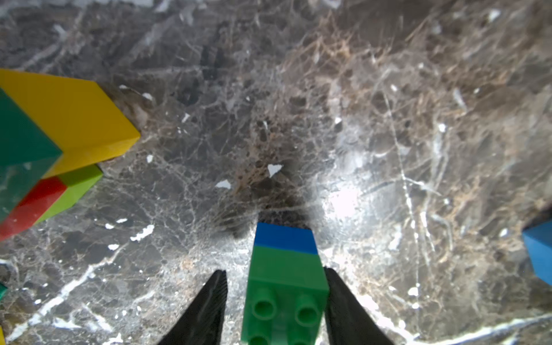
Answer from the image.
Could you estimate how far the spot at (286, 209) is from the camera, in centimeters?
Around 10.7cm.
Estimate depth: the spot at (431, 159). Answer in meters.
Looks like 0.097m.
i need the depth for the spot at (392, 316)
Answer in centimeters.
About 12.4cm.
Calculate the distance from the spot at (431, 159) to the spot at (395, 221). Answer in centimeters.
approx 3.5cm
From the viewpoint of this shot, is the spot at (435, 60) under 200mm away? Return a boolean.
True
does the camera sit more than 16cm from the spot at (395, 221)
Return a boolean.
False
